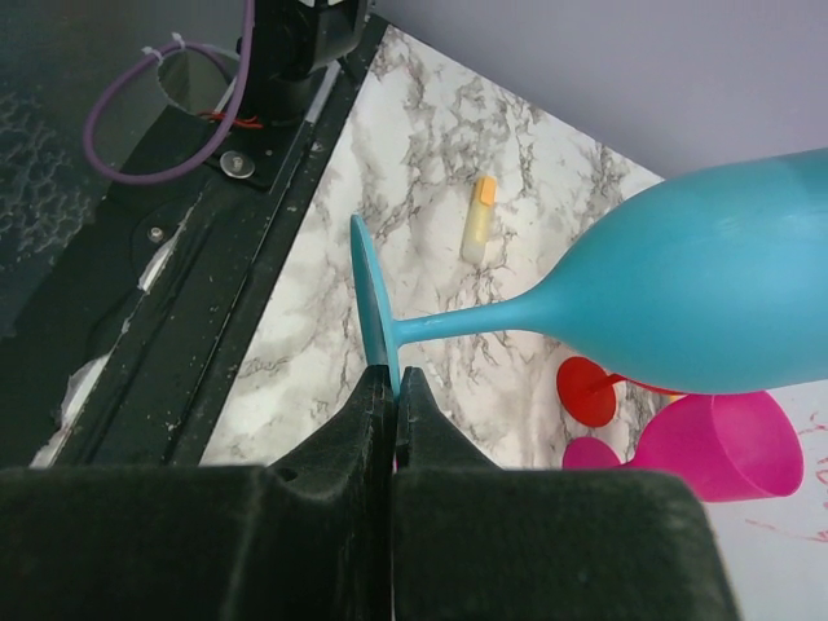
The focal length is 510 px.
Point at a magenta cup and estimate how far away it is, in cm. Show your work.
Pixel: (743, 449)
Edges: (564, 454), (799, 444)
Span in pixels = √((799 − 564)² + (454 − 444)²) = 235 px
Physical span ≈ 18.3 cm
Distance = focal length × physical span ÷ span in pixels = 510 × 18.3 ÷ 235 = 39.7 cm
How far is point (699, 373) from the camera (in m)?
0.15
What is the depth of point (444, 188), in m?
0.56
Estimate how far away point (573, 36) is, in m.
0.67
